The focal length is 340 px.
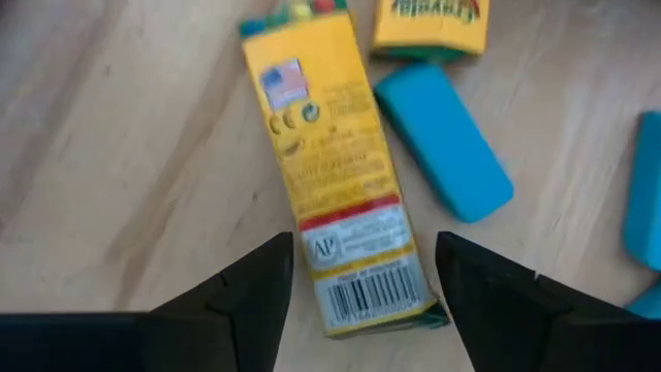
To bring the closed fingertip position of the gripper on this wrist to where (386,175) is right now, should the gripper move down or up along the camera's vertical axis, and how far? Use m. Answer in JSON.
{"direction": "up", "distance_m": 0.022}

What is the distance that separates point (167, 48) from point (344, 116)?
0.070 m

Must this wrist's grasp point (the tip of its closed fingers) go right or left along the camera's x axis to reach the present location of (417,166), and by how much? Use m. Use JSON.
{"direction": "right", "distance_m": 0.020}

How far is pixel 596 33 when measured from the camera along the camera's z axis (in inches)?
4.97

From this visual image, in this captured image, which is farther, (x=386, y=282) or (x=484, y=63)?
(x=484, y=63)

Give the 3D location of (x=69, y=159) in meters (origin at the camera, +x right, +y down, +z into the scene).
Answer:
(-0.091, -0.010, 0.114)

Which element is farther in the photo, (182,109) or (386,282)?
(182,109)

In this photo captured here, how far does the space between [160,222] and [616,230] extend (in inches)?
6.49

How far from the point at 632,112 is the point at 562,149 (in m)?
0.032

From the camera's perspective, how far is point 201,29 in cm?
11.9

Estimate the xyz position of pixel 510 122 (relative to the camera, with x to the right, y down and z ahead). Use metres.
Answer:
(0.066, -0.024, 0.123)

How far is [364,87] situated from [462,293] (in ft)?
0.217

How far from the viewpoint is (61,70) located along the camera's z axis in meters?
0.116

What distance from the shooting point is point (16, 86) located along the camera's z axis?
11.5 centimetres

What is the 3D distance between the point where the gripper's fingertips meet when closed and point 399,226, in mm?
15

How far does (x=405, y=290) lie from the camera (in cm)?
9.6

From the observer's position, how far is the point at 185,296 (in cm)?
6.4

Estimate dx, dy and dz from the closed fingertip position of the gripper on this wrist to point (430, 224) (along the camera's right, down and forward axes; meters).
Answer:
(0.025, -0.005, 0.010)

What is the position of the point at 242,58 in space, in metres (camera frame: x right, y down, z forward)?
(-0.032, -0.046, 0.119)

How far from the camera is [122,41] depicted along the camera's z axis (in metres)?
0.117

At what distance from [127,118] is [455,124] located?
0.112m

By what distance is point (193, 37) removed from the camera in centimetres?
11.8

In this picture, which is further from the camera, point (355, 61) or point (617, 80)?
point (617, 80)

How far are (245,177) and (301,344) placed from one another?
0.061m

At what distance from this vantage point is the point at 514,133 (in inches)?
4.83
